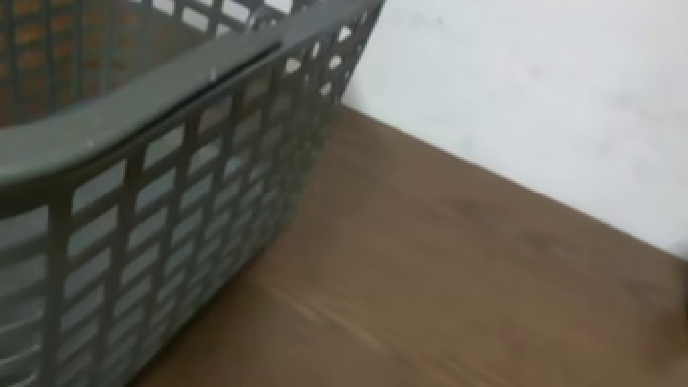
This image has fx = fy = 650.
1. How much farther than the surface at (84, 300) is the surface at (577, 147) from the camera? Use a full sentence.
The surface at (577, 147) is farther from the camera than the surface at (84, 300) by 46.4 centimeters.
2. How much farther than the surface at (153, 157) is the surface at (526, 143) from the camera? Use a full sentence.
The surface at (526, 143) is farther from the camera than the surface at (153, 157) by 49.3 centimeters.
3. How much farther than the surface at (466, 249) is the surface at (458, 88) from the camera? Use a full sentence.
The surface at (458, 88) is farther from the camera than the surface at (466, 249) by 10.4 centimeters.
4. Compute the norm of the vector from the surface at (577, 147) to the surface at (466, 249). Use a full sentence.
The direct distance between the surface at (577, 147) and the surface at (466, 249) works out to 20.0 centimeters.
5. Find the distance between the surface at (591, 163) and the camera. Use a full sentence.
Seen from the camera, the surface at (591, 163) lies at a depth of 74.3 centimeters.
